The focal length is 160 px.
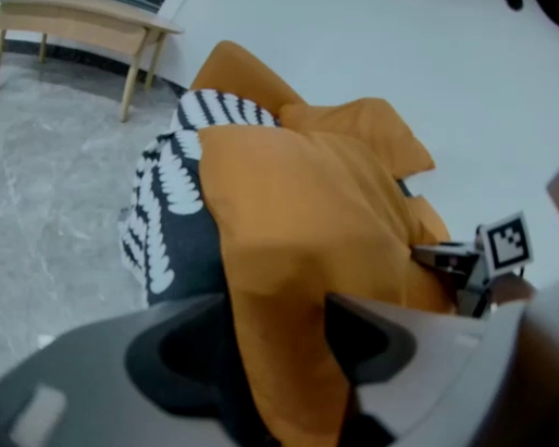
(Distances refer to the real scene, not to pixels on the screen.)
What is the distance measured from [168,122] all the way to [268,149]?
88.6cm

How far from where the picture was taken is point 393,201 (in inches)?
10.51

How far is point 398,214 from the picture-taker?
0.258m

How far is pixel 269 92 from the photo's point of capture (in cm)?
43.8

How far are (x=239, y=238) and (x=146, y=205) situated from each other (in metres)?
0.187

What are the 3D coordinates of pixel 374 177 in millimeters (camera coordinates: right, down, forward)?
(181, -85, 281)

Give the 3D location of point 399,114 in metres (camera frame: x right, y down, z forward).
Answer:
(0.533, -0.468, 0.541)

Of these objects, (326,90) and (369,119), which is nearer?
(369,119)

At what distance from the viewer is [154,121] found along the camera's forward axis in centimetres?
62.5

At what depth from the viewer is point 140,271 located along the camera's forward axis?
1.087 ft

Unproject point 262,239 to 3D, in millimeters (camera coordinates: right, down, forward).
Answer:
(-15, 15, 150)

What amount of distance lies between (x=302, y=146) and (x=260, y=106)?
382 mm

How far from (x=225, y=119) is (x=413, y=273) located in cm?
51.8

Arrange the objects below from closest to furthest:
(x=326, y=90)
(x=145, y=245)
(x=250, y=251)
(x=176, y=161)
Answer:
(x=250, y=251), (x=145, y=245), (x=176, y=161), (x=326, y=90)

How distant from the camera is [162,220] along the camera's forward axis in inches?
7.29

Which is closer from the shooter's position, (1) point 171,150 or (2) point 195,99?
(1) point 171,150

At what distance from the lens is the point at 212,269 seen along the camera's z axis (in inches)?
6.79

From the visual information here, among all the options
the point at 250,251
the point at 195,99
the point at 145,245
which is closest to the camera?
the point at 250,251

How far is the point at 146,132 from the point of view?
0.566 meters

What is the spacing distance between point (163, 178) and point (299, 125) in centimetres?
41.7

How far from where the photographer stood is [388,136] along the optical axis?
1.424 ft

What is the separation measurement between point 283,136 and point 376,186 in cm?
18.7

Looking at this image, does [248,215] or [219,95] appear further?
[219,95]
